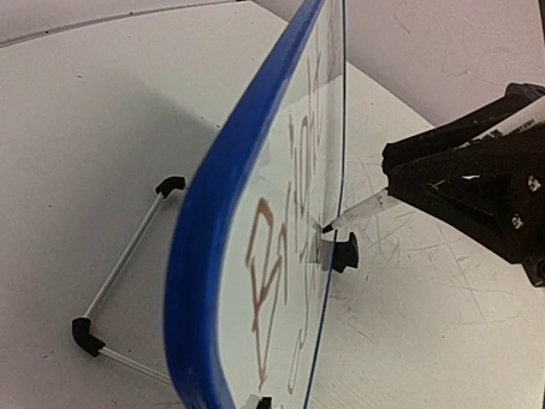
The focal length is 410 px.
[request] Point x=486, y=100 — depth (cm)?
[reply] 63.9 cm.
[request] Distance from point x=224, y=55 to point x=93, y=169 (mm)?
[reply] 292 mm.
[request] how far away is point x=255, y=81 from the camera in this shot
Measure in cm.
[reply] 7.9 cm.
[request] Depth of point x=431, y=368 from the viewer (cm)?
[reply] 31.8 cm.
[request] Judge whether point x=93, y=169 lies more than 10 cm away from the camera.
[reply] Yes.
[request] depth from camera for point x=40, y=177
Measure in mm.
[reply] 280 mm.
